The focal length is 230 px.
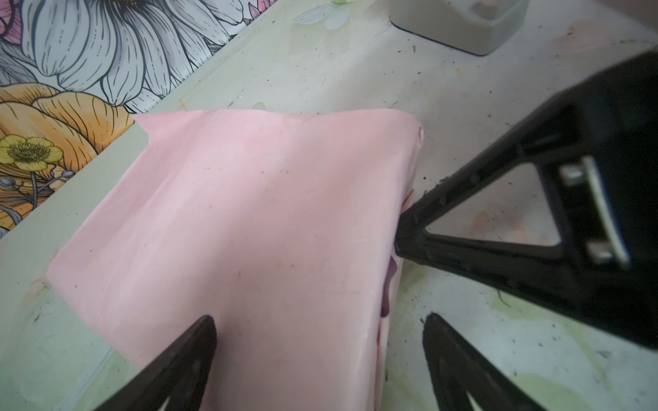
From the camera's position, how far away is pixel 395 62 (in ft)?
0.770

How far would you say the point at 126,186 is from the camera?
0.163 m

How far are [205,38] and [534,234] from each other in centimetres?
47.6

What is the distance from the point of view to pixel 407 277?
0.153m

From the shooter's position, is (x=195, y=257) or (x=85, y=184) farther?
(x=85, y=184)

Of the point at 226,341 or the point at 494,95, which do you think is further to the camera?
the point at 494,95

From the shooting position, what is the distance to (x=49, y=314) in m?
0.247

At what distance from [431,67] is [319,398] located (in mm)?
249

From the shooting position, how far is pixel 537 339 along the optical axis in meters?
0.123

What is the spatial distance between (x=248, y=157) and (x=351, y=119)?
6.3cm

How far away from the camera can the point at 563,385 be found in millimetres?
114

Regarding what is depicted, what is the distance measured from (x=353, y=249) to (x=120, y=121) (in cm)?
46.1

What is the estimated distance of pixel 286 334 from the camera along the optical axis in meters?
0.088

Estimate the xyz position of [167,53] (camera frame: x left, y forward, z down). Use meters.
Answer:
(0.238, 0.360, -0.210)

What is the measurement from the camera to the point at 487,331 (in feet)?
0.427

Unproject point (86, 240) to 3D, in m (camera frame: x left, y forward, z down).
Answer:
(0.154, 0.152, 0.026)

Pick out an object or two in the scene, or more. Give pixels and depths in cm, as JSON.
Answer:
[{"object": "paper", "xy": [266, 213], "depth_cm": 11.2}]

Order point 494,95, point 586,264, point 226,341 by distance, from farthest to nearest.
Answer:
1. point 494,95
2. point 226,341
3. point 586,264
